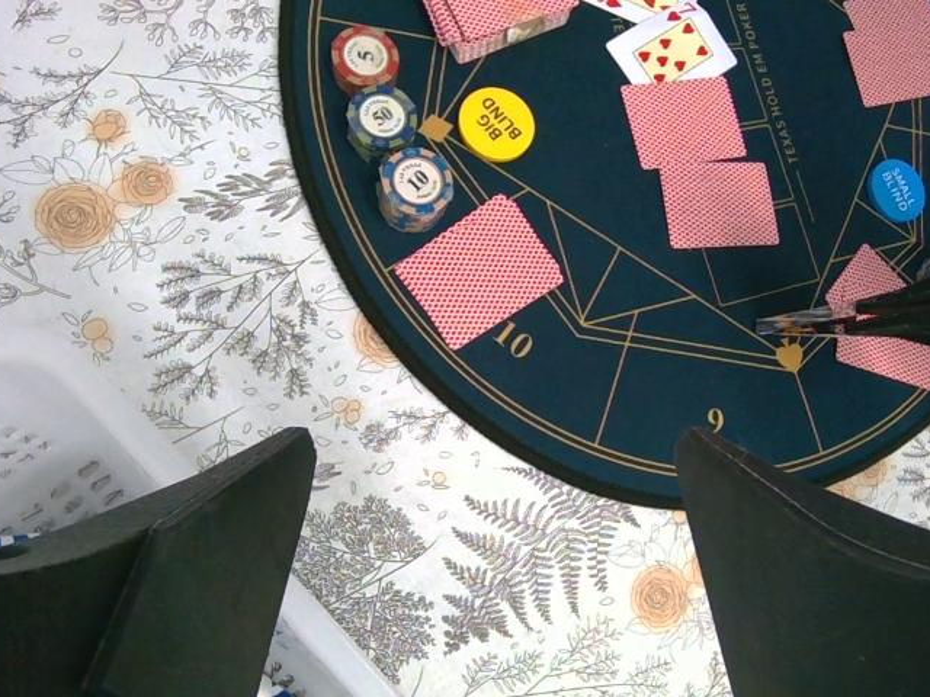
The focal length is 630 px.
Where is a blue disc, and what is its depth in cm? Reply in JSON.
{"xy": [895, 185], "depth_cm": 48.1}
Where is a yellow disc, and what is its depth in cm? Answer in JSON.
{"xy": [493, 115], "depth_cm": 40.5}
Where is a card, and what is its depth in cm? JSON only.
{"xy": [480, 272], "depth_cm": 39.1}
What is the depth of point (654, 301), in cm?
41.9
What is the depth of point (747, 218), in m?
0.447
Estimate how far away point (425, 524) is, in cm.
36.5
